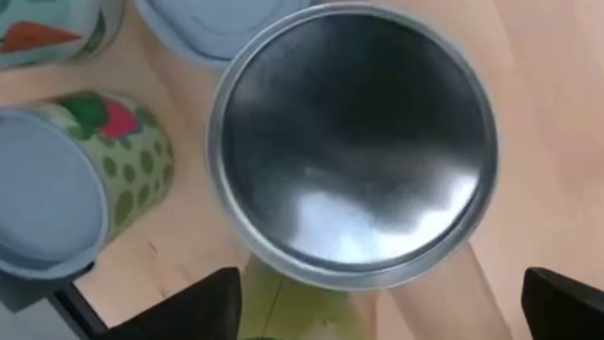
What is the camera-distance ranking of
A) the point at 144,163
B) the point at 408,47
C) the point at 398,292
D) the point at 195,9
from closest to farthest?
1. the point at 408,47
2. the point at 195,9
3. the point at 144,163
4. the point at 398,292

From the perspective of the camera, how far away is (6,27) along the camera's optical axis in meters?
0.144

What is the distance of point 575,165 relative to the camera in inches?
7.43

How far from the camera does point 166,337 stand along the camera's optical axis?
7.2 centimetres

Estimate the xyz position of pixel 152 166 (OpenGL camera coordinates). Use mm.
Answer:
(-62, 1, -198)

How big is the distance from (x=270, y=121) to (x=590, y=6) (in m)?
0.145

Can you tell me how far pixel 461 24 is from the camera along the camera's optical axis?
0.181m

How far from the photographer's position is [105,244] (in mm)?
169

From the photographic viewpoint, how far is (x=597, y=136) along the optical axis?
18.4 cm

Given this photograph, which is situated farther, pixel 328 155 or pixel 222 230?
pixel 222 230

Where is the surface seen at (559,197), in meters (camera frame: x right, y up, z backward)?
(0.115, -0.012, -0.194)

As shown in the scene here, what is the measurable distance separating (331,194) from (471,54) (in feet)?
0.365

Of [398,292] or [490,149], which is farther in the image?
[398,292]

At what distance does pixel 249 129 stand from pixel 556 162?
0.486 feet

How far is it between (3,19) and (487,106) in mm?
136

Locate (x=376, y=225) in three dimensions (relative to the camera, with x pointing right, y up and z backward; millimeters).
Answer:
(18, -13, -108)

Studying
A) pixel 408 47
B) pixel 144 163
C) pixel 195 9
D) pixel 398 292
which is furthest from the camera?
pixel 398 292

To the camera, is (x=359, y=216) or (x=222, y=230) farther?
(x=222, y=230)

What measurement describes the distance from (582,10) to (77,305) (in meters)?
0.275

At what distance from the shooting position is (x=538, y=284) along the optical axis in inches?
3.73

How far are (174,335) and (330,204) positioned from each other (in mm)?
47

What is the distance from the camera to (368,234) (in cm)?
10.8

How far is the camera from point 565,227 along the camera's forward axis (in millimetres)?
197
